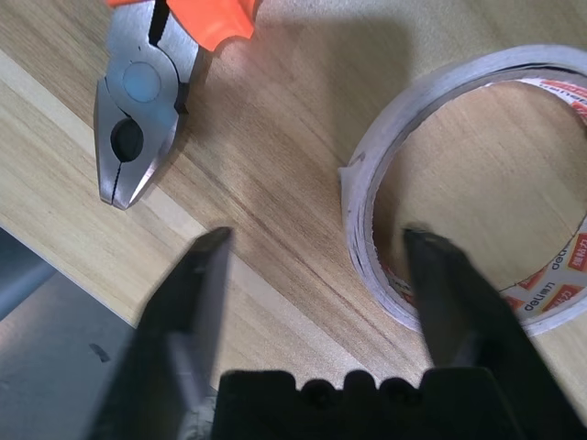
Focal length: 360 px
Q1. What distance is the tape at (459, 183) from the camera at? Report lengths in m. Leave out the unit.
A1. 0.113

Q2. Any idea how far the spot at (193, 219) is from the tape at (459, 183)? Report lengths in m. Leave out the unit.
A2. 0.085

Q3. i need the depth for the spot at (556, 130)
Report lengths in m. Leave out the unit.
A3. 0.107

